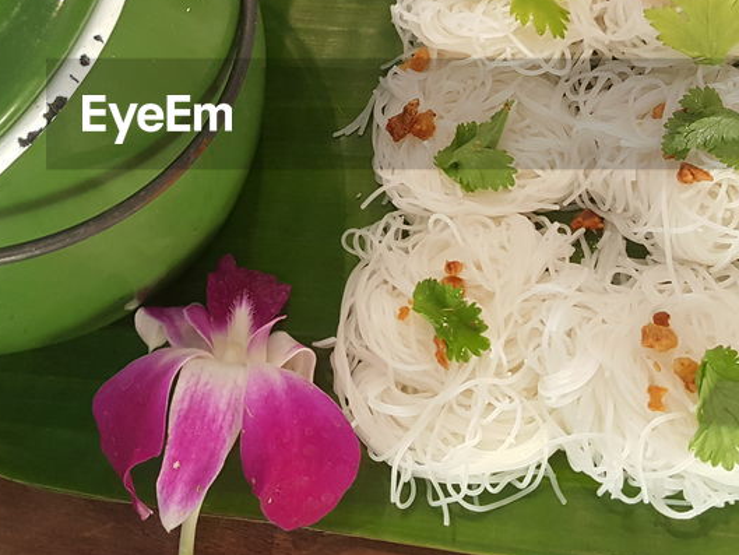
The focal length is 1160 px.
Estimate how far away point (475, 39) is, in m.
0.307
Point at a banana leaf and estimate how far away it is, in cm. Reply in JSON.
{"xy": [313, 262], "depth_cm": 31.0}
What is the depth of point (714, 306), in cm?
28.1
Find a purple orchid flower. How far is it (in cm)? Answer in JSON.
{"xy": [227, 407], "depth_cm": 27.8}
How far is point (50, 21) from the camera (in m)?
0.213
